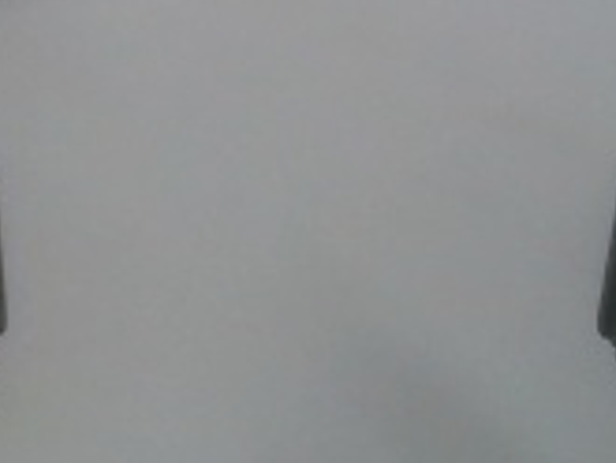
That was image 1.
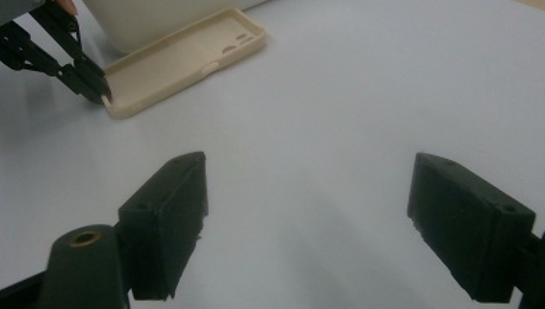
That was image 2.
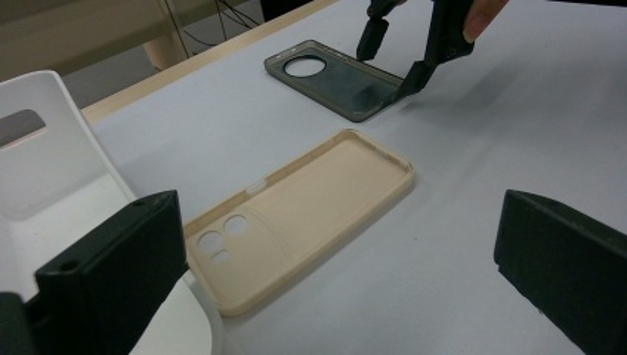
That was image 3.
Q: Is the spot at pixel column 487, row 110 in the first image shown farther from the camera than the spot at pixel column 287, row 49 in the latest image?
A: No.
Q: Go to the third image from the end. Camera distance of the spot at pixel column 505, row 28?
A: About 29.1 centimeters.
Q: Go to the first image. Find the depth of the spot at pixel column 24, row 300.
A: About 24.4 centimeters.
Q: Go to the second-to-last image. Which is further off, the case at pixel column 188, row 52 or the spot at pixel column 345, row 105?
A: The case at pixel column 188, row 52.
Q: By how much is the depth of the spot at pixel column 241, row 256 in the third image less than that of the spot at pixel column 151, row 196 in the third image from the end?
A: 4.7 centimeters.
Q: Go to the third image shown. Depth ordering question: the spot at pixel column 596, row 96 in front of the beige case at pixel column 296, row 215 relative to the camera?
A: No.
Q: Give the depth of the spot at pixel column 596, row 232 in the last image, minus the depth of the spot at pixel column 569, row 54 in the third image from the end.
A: -21.6 centimeters.
